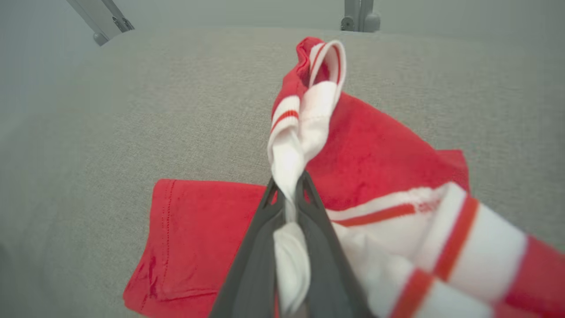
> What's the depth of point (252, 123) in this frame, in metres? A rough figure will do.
About 0.25 m.
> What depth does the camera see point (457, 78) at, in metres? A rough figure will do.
It's about 0.22 m away.
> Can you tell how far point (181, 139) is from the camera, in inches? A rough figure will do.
About 10 in from the camera.
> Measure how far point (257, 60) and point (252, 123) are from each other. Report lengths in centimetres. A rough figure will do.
Close to 11 cm.
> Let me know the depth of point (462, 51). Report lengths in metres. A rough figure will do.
0.24 m from the camera.
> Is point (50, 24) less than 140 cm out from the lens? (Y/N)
Y
